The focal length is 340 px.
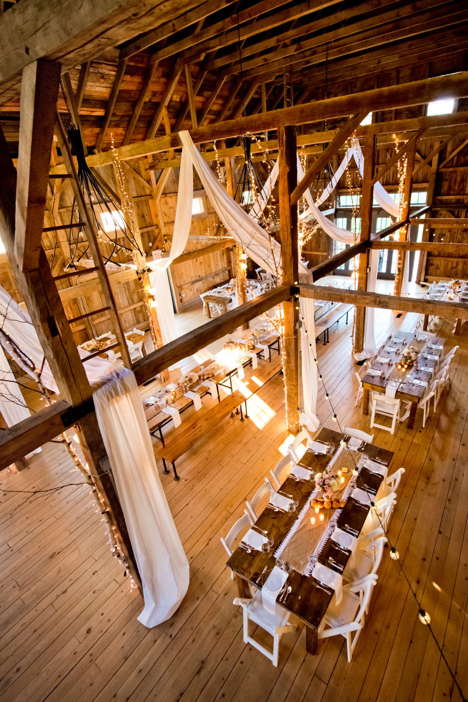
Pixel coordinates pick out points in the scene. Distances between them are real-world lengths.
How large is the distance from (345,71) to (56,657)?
12280 mm

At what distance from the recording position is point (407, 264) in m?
9.60

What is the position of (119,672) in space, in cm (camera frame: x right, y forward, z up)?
(-112, 332, -314)

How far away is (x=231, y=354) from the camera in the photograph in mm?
7715

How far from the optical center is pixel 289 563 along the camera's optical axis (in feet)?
10.7

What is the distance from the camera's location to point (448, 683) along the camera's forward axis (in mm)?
2998

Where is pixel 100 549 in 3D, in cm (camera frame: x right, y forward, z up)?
(-178, 452, -265)

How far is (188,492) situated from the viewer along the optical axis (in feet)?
16.9

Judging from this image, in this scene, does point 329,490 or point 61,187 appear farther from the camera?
point 61,187

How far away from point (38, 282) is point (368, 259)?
634cm

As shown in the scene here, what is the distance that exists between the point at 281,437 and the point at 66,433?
434 centimetres

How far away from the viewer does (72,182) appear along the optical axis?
2500 mm

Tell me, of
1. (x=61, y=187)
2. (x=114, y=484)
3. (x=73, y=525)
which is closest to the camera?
(x=114, y=484)

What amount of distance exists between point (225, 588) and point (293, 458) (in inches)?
67.4

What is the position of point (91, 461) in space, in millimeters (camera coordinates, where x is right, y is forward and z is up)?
(-1312, 3127, -1015)

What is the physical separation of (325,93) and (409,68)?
2.18 metres

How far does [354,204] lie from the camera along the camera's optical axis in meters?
12.7

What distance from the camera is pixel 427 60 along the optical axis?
8273mm

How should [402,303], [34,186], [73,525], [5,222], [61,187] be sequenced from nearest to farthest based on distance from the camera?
[34,186] < [5,222] < [402,303] < [73,525] < [61,187]

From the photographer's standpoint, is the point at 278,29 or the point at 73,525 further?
the point at 278,29

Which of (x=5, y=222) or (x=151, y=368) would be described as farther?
(x=151, y=368)

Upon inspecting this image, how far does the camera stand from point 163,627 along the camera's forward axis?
3619 mm

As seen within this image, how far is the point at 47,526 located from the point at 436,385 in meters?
6.57
